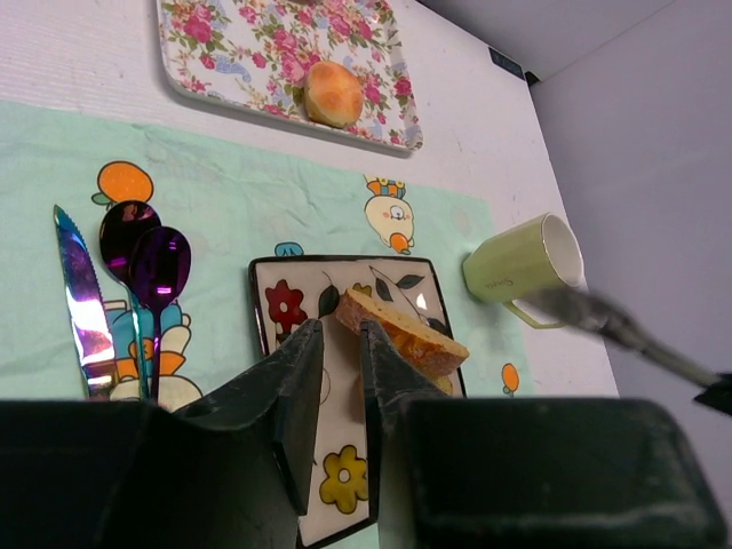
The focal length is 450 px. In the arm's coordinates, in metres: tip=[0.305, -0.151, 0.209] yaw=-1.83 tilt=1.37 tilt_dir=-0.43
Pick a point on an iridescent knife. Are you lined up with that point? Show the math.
Iridescent knife: pixel (79, 300)
Spot straight below the gripper: (155, 399)
Offset right in the picture ≈ -0.056 m
Offset up in the picture ≈ 0.054 m
Picture right, in the arm's axes = (cos(yaw), sin(yaw)) = (cos(-1.83), sin(-1.83)) = (-0.256, -0.967)
Picture up, in the arm's axes = (-sin(yaw), cos(yaw)) = (0.967, -0.256)
Move = offset right · picture right + offset up · picture up = -0.056 · (-0.256, -0.967) + 0.054 · (0.967, -0.256) = (0.067, 0.040) m
Target = tip + move = (0.305, -0.151) + (0.067, 0.040) = (0.372, -0.111) m
Length of the move = √(0.067² + 0.040²) = 0.078 m
Lined up (within 0.02 m)? 0.078 ≥ 0.02, so no
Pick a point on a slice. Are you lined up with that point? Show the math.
Slice: pixel (400, 329)
Spot straight below the gripper: (155, 399)
Offset right in the picture ≈ 0.149 m
Offset up in the picture ≈ 0.059 m
Picture right, in the arm's axes = (cos(yaw), sin(yaw)) = (cos(-1.83), sin(-1.83)) = (-0.256, -0.967)
Picture up, in the arm's axes = (-sin(yaw), cos(yaw)) = (0.967, -0.256)
Move = offset right · picture right + offset up · picture up = 0.149 · (-0.256, -0.967) + 0.059 · (0.967, -0.256) = (0.019, -0.159) m
Target = tip + move = (0.305, -0.151) + (0.019, -0.159) = (0.324, -0.310) m
Length of the move = √(0.019² + (-0.159)²) = 0.160 m
Lined up (within 0.02 m)? 0.160 ≥ 0.02, so no
